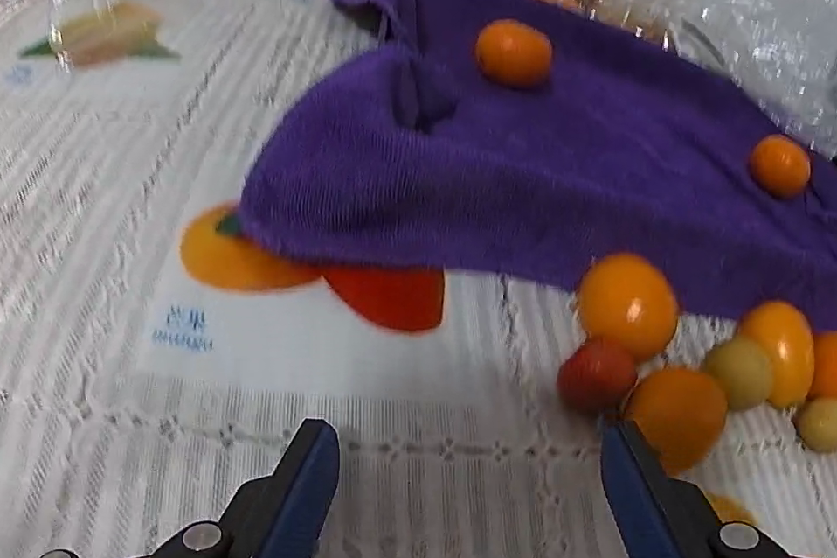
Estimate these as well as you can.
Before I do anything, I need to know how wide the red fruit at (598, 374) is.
2.0 centimeters.
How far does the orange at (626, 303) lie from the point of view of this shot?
16.2 centimeters.
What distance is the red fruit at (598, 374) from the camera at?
14.8 centimeters.
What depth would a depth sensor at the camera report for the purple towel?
15.3 centimeters.
